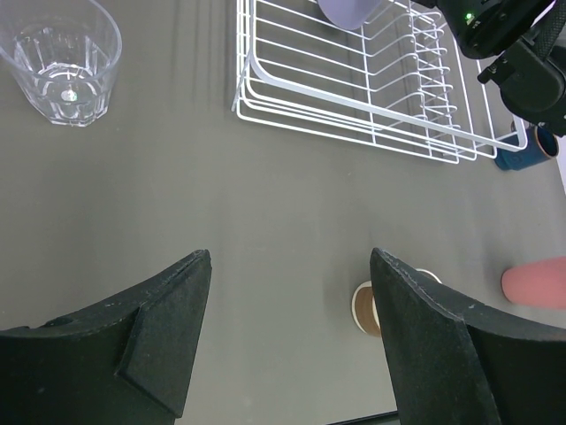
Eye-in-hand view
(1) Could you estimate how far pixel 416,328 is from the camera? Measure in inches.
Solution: The camera is 3.7 inches from pixel 416,328.
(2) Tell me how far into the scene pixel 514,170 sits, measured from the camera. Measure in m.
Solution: About 0.641 meters from the camera.
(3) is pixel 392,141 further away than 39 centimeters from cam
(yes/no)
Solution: yes
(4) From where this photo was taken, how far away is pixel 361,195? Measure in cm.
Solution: About 45.8 centimeters from the camera.
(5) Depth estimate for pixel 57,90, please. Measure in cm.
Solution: That's 26.6 centimeters.
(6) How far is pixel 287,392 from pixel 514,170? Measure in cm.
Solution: About 57.8 centimeters, straight-line.
